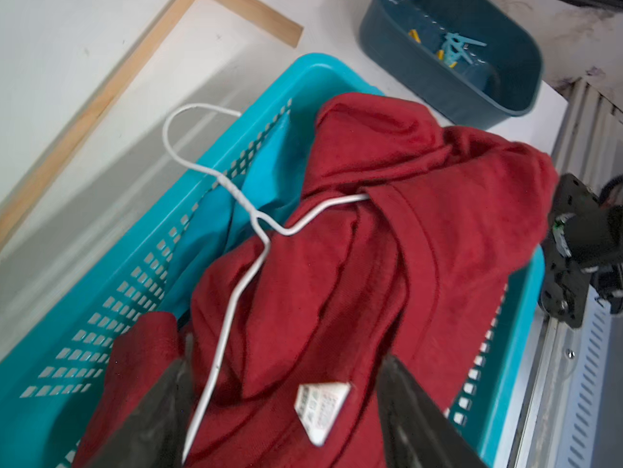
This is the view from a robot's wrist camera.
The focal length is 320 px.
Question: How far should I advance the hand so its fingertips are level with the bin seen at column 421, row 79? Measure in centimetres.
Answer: 37.1 centimeters

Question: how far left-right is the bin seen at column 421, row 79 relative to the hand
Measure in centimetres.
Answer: 17.4 centimeters to the right

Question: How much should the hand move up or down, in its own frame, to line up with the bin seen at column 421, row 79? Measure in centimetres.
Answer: 1.8 centimeters up

